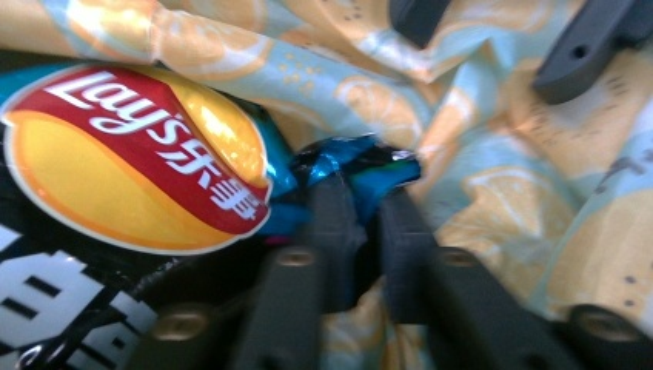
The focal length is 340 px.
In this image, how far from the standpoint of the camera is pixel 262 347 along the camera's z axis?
0.049 m

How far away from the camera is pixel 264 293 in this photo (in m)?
0.060

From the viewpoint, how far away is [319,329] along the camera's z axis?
0.177 ft

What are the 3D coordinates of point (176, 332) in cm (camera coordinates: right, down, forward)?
(-2.5, 2.5, 5.6)

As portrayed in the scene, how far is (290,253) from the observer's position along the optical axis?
0.071m

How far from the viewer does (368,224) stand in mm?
92

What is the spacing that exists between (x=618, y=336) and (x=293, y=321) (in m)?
0.054

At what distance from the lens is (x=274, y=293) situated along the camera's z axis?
6.0cm

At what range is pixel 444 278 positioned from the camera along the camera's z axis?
0.207ft

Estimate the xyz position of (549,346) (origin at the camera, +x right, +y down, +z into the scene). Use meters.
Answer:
(0.033, 0.024, 0.049)

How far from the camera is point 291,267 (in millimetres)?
67

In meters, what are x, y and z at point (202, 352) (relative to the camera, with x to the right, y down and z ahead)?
(-0.020, 0.026, 0.052)

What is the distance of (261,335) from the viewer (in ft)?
0.169
